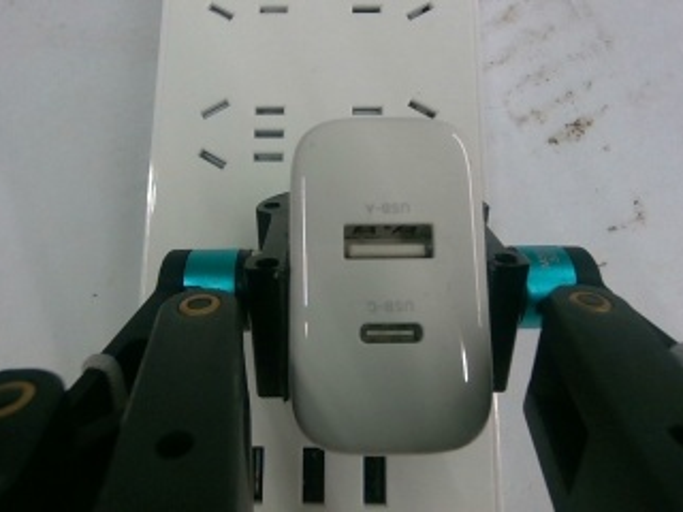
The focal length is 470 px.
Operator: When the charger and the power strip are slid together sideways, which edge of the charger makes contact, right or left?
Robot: left
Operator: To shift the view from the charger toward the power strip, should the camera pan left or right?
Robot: left
